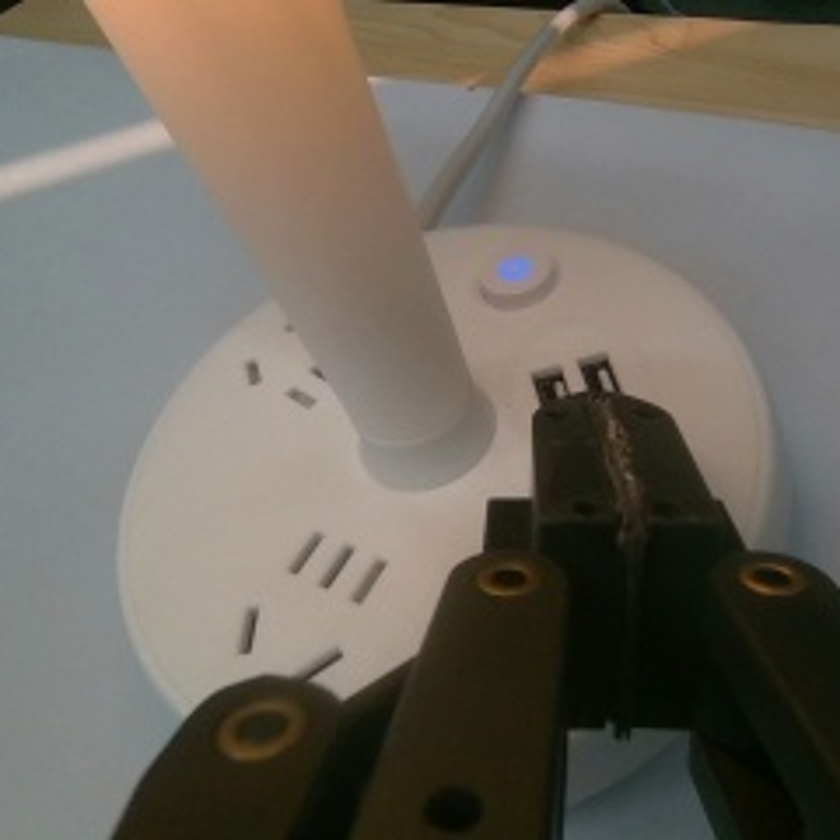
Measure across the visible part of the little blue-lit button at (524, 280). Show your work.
True size ≈ 1.5 cm
Opposite edges: (481, 280), (554, 280)
Size in pixels = 554 − 481 = 73 px
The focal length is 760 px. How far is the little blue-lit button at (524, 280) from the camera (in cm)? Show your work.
Depth = focal length × true size ÷ size in pixels = 760 × 1.5 ÷ 73 = 15.6 cm
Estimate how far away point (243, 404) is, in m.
0.146
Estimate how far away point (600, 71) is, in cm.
29.8
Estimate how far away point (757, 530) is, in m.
0.112
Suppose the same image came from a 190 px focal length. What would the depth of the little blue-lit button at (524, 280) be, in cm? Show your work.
Depth = focal length × true size ÷ size in pixels = 190 × 1.5 ÷ 73 = 3.9 cm
